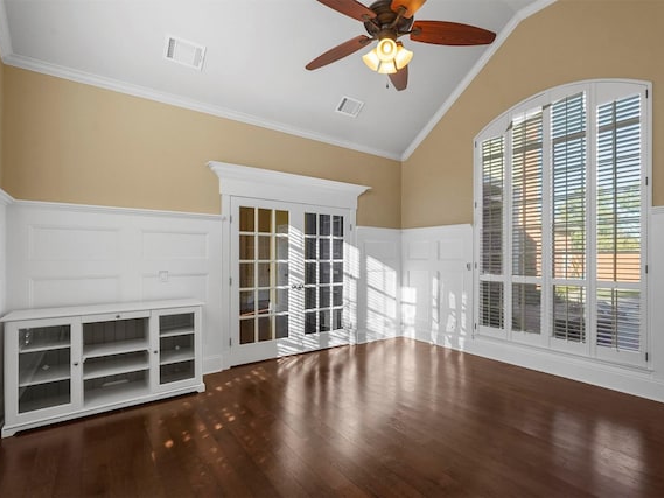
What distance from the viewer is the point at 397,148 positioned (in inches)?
214

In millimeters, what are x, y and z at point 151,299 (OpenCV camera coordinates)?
(-1756, 487, 3530)

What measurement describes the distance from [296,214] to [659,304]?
369 centimetres

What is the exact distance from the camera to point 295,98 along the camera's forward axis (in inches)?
163

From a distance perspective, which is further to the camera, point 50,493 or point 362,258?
point 362,258

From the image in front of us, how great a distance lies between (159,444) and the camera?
2399 mm

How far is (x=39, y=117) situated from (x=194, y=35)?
4.89 feet

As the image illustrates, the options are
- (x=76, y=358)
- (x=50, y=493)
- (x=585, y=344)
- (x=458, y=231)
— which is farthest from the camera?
(x=458, y=231)

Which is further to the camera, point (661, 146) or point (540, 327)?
point (540, 327)

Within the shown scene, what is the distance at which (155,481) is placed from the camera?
79.1 inches

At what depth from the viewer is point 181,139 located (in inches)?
147

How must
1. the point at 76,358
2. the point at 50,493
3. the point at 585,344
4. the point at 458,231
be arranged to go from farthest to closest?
the point at 458,231 → the point at 585,344 → the point at 76,358 → the point at 50,493

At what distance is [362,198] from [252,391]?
3.00 meters

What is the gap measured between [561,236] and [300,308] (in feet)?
10.0

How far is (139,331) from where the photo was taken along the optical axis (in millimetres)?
3441

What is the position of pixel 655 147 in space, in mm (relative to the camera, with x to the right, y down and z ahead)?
(2815, -884, 3062)

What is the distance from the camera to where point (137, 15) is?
9.80 feet

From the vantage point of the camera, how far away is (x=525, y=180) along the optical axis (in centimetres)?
401

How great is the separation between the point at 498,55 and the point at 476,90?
0.43m

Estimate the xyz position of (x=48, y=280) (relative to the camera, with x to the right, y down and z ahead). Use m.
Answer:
(-2.40, 0.27, 3.09)

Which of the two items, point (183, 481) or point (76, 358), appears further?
point (76, 358)

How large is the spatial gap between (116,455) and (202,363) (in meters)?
1.41

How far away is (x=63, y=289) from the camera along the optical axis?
3151 mm
